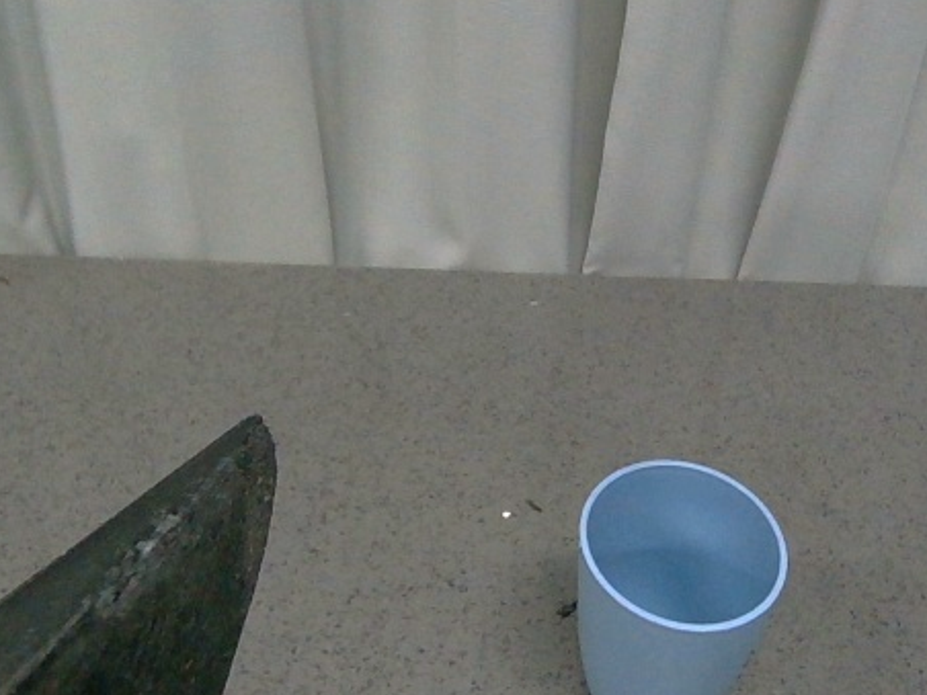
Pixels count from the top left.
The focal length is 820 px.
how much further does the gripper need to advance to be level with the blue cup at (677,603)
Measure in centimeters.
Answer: Approximately 17.6 centimeters.
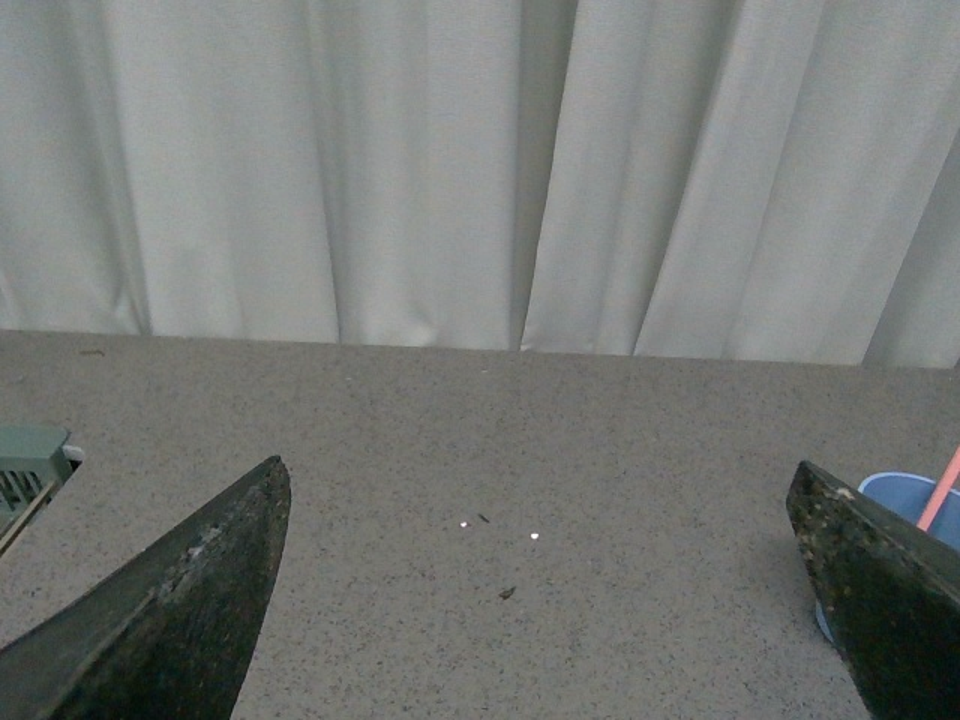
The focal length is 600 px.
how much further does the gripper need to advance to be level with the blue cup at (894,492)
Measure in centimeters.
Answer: Approximately 20.5 centimeters.
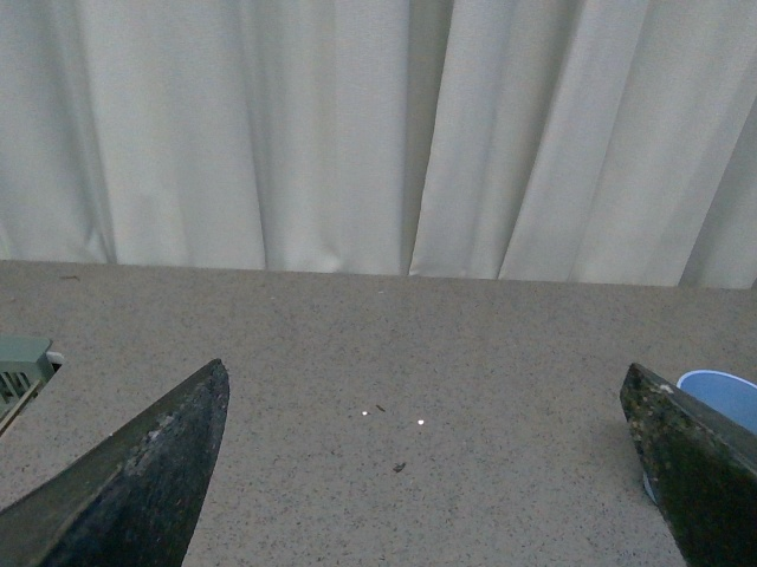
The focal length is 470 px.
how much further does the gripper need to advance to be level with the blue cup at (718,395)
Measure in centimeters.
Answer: Approximately 20.2 centimeters.
